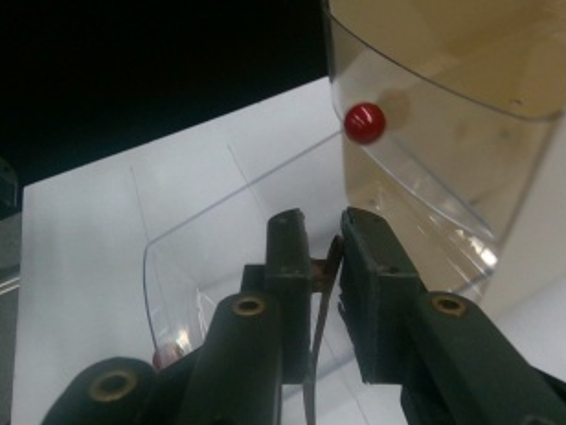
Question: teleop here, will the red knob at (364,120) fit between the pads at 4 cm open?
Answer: Yes

